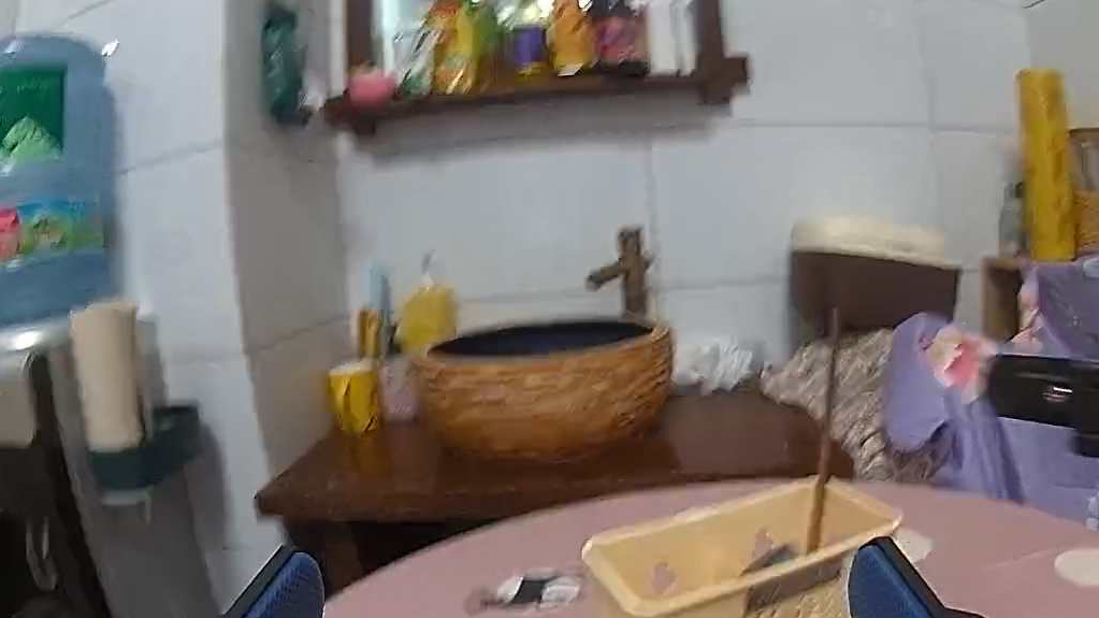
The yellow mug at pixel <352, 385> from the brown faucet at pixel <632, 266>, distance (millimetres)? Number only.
509

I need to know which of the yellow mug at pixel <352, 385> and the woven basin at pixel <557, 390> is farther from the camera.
yellow mug

